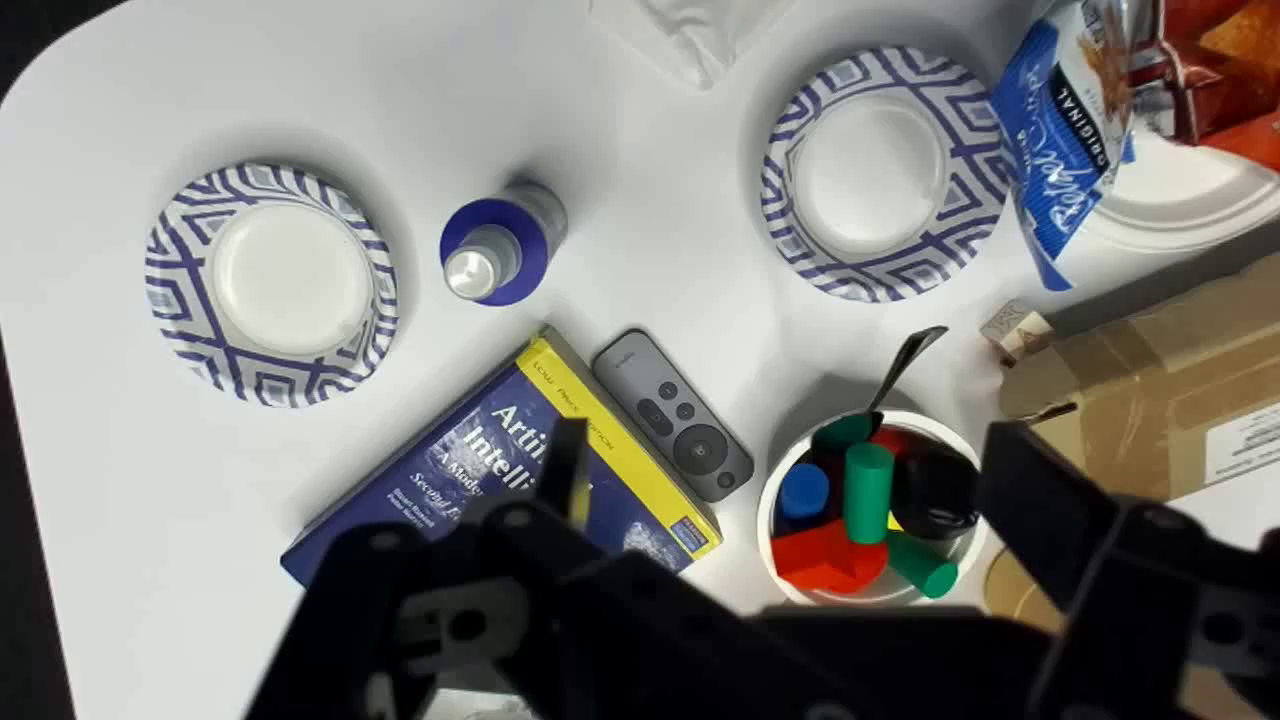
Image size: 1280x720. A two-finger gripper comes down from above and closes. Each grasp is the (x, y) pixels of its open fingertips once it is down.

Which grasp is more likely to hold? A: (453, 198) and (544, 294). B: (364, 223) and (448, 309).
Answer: A

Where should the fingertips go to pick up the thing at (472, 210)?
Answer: [[448, 213], [526, 302]]

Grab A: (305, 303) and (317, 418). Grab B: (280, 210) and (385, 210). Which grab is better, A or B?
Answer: A

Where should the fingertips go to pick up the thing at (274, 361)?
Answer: [[302, 304], [315, 416]]

